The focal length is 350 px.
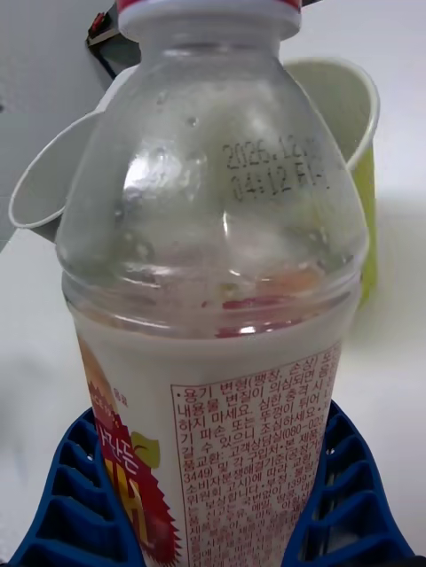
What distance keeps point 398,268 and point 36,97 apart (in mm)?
1678

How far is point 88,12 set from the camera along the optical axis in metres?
1.639

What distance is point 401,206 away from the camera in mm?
449

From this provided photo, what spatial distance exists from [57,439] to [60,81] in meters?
1.654

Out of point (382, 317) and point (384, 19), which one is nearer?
point (382, 317)

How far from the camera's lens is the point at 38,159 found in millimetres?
516

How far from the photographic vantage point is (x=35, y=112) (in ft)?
4.975

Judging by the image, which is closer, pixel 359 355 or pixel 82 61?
pixel 359 355

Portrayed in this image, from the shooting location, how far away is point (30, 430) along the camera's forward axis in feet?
1.809

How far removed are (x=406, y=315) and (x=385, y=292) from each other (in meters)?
0.036

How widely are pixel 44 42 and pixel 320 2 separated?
4.151ft

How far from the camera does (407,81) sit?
1.785 ft

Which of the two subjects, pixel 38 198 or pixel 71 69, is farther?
pixel 71 69

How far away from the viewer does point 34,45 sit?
1.463 meters

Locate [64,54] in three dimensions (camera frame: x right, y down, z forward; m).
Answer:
(-0.665, -1.065, 1.579)

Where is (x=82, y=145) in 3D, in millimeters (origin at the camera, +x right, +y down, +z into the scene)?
(-195, -216, 532)

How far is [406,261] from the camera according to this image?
41.2 centimetres
